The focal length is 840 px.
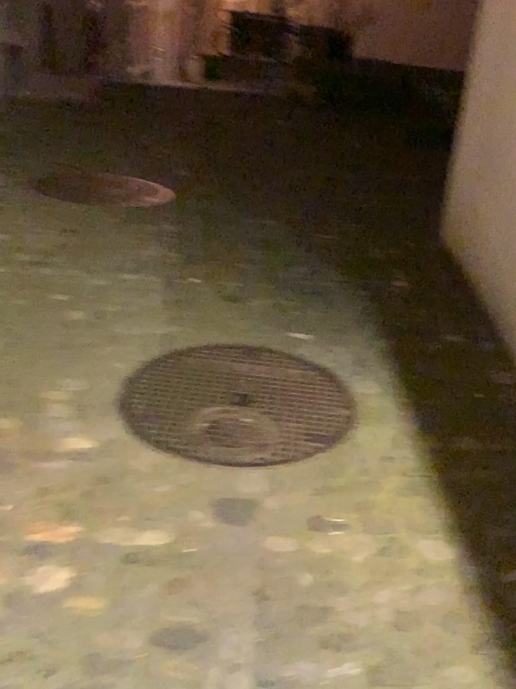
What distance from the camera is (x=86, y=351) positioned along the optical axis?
8.94ft

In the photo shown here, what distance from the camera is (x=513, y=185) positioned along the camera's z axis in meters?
2.70

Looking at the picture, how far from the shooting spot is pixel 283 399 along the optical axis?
2.57 metres

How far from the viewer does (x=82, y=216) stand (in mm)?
3968

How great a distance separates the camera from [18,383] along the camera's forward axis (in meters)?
2.51

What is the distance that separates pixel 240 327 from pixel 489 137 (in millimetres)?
1146

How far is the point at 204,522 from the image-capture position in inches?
79.2

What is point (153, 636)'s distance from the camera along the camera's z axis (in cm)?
167

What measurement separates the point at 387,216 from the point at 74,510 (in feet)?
9.71

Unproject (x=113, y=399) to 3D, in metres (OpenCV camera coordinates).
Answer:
(-0.42, 0.16, 2.48)

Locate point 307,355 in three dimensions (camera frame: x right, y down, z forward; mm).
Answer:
(169, 37, 2847)

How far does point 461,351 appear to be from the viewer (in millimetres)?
2950

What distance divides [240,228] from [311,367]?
146 centimetres

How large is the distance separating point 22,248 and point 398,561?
223cm

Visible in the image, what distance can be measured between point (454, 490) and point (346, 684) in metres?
0.73

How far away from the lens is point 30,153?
196 inches

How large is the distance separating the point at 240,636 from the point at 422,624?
0.38m

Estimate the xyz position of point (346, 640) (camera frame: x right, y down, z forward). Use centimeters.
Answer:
(18, 59, 169)
